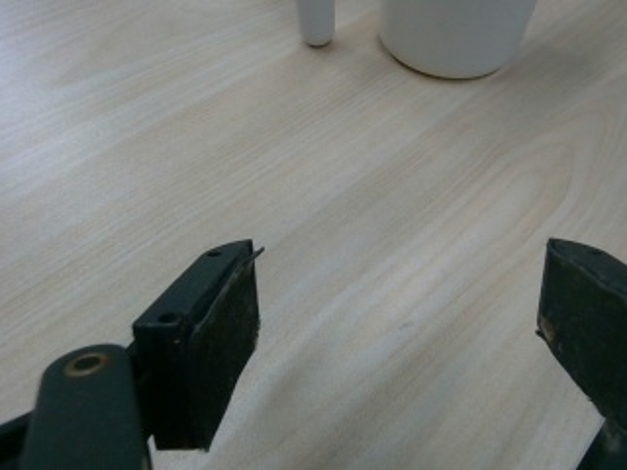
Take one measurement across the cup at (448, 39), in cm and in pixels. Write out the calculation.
Real span ≈ 6.5 cm
Endpoints: (381, 39), (520, 39)
Span in pixels = 520 - 381 = 139 px
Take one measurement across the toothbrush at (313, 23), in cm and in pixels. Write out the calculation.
Real span ≈ 1.6 cm
Endpoints: (300, 23), (334, 23)
Span in pixels = 334 - 300 = 34 px
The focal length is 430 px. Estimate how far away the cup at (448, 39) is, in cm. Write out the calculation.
Distance = focal length · real span / span in pixels = 430 · 6.5 / 139 = 20.1 cm
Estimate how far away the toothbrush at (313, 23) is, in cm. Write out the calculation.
Distance = focal length · real span / span in pixels = 430 · 1.6 / 34 = 20.2 cm
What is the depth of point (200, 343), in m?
0.07
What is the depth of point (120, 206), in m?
0.15
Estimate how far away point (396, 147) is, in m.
0.18
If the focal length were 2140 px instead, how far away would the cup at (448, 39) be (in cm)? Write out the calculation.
Distance = focal length · real span / span in pixels = 2140 · 6.5 / 139 = 100.1 cm
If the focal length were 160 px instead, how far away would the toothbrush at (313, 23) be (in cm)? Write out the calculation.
Distance = focal length · real span / span in pixels = 160 · 1.6 / 34 = 7.5 cm
